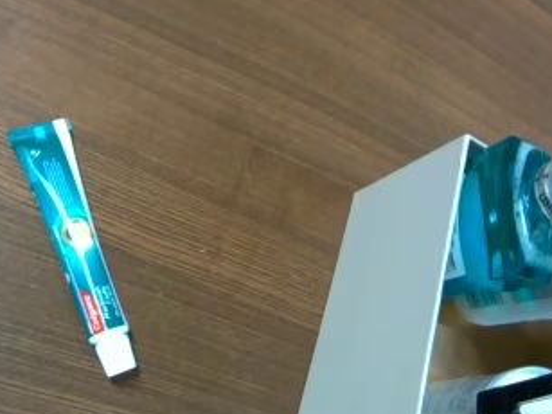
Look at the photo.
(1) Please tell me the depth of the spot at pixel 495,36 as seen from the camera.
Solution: 21.5 inches
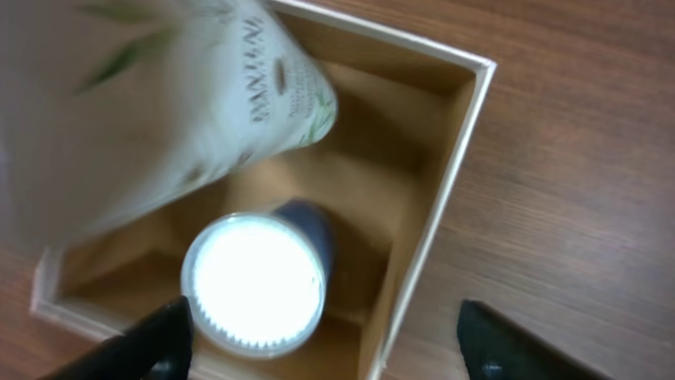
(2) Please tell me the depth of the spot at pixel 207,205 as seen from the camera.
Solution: 10.5 inches
